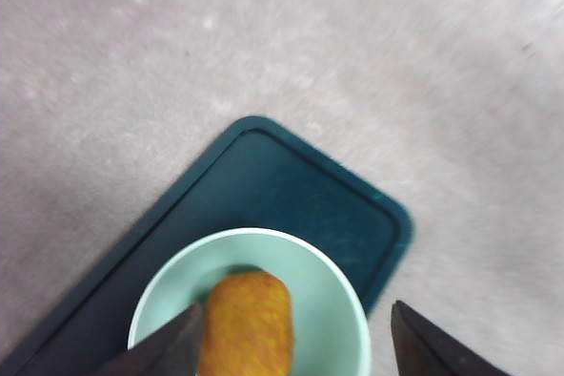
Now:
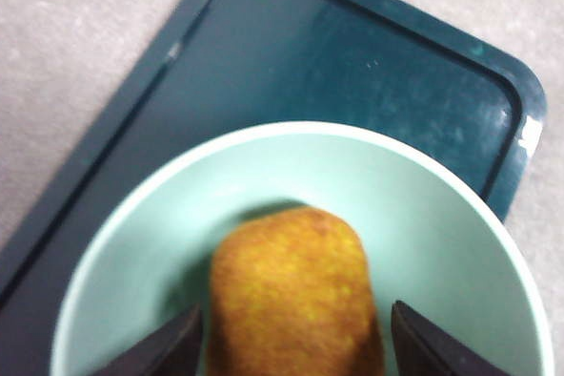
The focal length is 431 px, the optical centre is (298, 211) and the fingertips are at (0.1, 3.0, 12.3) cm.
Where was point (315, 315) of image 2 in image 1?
[257, 325]
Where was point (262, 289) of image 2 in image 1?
[232, 308]
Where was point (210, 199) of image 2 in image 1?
[213, 260]
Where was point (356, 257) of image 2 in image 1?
[284, 300]
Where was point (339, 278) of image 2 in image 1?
[273, 309]
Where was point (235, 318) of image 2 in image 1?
[217, 322]
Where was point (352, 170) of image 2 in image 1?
[289, 255]
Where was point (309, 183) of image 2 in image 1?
[266, 260]
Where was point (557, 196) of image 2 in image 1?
[417, 288]
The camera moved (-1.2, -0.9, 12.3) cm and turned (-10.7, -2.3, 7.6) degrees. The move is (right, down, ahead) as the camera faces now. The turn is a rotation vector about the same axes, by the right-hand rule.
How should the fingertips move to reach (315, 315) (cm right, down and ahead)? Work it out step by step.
Same point in image 1: (257, 325)
Lens distortion: small
With the camera's turn undone = (257, 325) rotated by (10.7, 2.3, -7.6) degrees = (285, 245)
Disparity in y = 245 - 315 = -70 px
Pixels from centre = 245 - 211 = 34 px
Depth = (focal length * move down - pixels from centre * move ahead) / disparity = (431 * (-0.9) - 34 * 12.3) / (-70) = (-387.9 - 418.2) / (-70) = -806.1 / (-70) = 11.5 cm
Right of the camera = (x - centre x) * depth / focal length = (315 - 298) * 11.5 / 431 = 0.5 cm
Down from the camera = (y - centre y) * depth / focal length = (315 - 211) * 11.5 / 431 = 2.8 cm
From the fingertips = (right, down, depth) - fingertips = (0.5, 2.8, 11.5) - (0.1, 3.0, 12.3) = (0.4, -0.2, -0.8) cm
Between the fingers? yes
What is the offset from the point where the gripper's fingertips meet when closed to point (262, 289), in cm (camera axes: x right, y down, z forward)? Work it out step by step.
Same point in image 1: (232, 308)
Lens distortion: small
With the camera's turn undone = (232, 308) rotated by (10.7, 2.3, -7.6) degrees = (259, 232)
Disparity in y = 232 - 289 = -57 px
Pixels from centre = 232 - 211 = 21 px
Depth = (focal length * move down - pixels from centre * move ahead) / disparity = (431 * (-0.9) - 21 * 12.3) / (-57) = (-387.9 - 258.3) / (-57) = -646.2 / (-57) = 11.3 cm
Right of the camera = (x - centre x) * depth / focal length = (262 - 298) * 11.3 / 431 = -0.9 cm
Down from the camera = (y - centre y) * depth / focal length = (289 - 211) * 11.3 / 431 = 2.0 cm
From the fingertips = (right, down, depth) - fingertips = (-0.9, 2.0, 11.3) - (0.1, 3.0, 12.3) = (-1.0, -1.0, -1.0) cm
Between the fingers? maybe
